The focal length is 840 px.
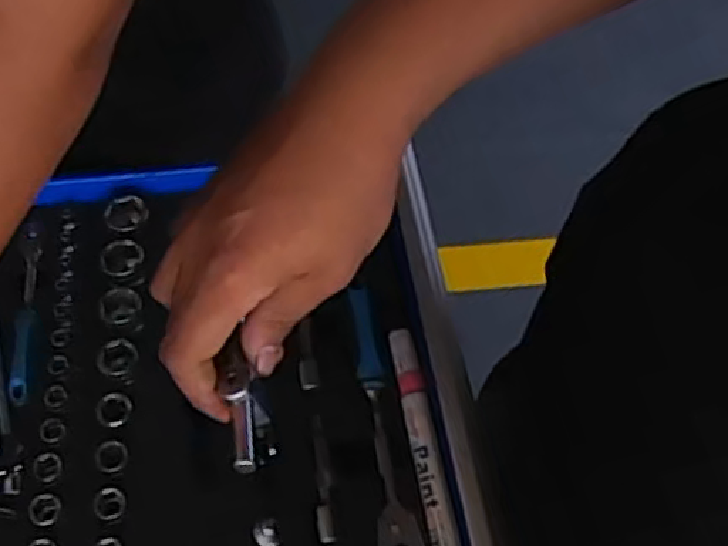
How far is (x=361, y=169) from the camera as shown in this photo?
33.8cm

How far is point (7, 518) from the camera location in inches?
16.83

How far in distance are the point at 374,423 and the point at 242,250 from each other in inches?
7.23

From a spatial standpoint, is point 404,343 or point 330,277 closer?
point 330,277

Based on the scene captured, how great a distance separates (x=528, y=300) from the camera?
1.543 meters

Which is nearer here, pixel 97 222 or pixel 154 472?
pixel 154 472

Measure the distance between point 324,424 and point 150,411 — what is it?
3.89 inches

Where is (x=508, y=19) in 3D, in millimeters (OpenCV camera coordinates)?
(56, -100, 340)

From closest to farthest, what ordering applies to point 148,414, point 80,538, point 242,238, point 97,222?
point 242,238, point 80,538, point 148,414, point 97,222

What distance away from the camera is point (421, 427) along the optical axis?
1.495ft

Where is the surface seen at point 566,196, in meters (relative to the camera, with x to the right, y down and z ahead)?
(0.358, -0.135, 1.542)

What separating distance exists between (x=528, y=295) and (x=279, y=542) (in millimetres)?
1173

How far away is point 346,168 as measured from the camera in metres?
0.335

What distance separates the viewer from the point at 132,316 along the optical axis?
1.623ft

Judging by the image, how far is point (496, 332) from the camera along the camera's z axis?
1534 mm

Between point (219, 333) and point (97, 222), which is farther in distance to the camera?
point (97, 222)

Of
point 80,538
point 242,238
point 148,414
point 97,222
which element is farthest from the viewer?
point 97,222

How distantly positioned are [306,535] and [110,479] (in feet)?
0.353

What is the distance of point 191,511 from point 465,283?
3.814 feet

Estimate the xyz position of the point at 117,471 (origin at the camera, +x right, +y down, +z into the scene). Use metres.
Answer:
(-0.131, 0.106, 0.436)

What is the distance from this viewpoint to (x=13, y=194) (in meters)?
0.324

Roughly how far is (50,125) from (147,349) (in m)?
0.190

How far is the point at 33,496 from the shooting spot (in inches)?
16.86
